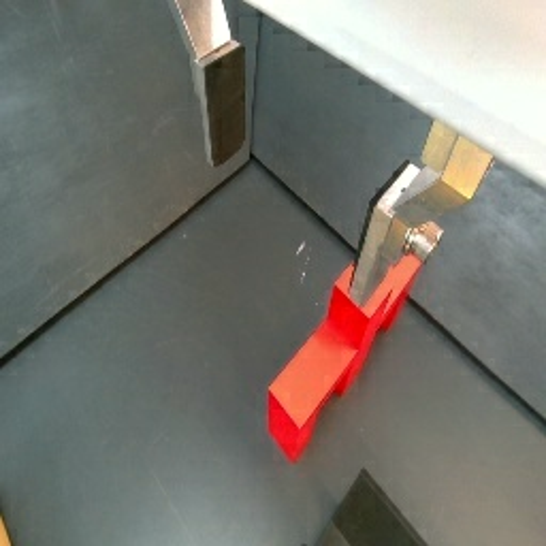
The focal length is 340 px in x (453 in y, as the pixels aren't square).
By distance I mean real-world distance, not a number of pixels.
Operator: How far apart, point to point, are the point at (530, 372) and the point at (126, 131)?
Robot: Estimated: 16.6 inches.
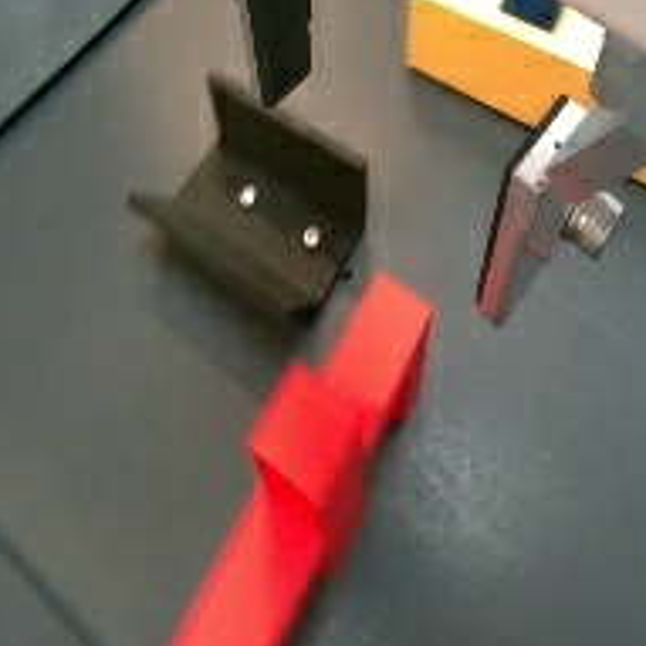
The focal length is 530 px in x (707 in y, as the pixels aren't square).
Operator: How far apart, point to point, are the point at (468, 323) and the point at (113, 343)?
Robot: Estimated: 8.5 inches.
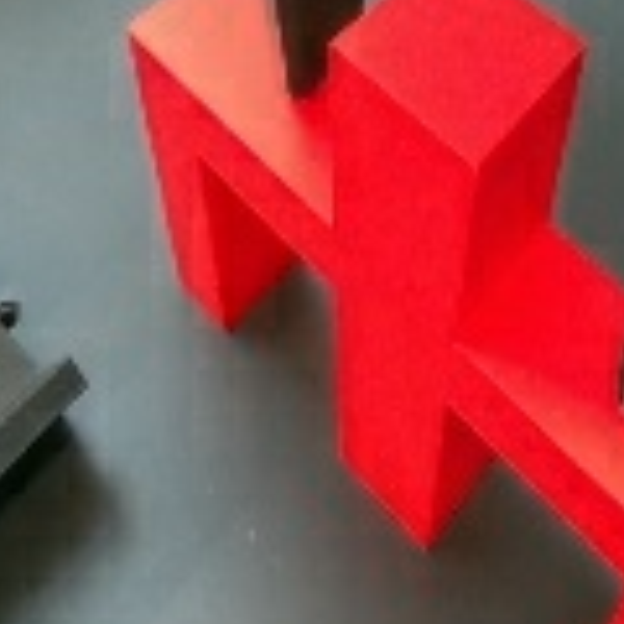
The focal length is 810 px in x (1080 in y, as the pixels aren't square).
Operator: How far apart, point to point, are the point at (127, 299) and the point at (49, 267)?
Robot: Estimated: 1.0 inches.
